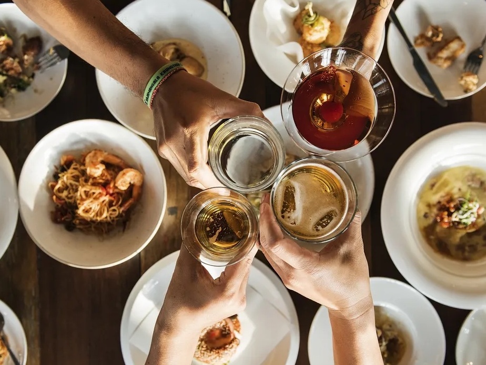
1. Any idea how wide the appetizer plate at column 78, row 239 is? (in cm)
about 22.7 centimetres
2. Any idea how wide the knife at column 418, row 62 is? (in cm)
about 1.7 centimetres
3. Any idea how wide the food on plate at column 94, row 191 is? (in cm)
about 14.5 centimetres
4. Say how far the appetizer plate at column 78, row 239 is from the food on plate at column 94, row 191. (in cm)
about 7.9 centimetres
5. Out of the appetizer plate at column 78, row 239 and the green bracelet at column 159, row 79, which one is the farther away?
the appetizer plate
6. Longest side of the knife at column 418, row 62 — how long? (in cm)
about 17.0 centimetres
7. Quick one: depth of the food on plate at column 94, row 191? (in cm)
about 91.2 centimetres
